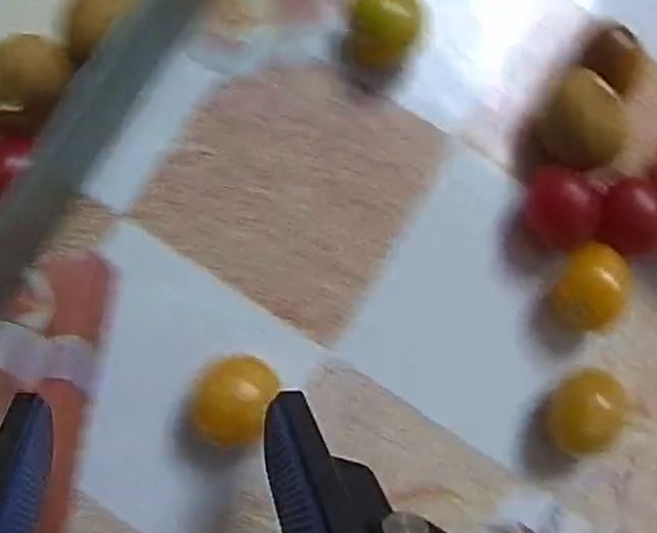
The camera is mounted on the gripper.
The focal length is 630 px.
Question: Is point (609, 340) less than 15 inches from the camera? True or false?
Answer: true

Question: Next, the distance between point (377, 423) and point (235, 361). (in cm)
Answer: Best guess: 4.0 centimeters.

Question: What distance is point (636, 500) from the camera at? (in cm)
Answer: Maybe 15.9 centimeters.

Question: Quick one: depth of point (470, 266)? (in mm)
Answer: About 163 millimeters from the camera.

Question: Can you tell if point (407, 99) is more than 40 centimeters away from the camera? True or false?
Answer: false

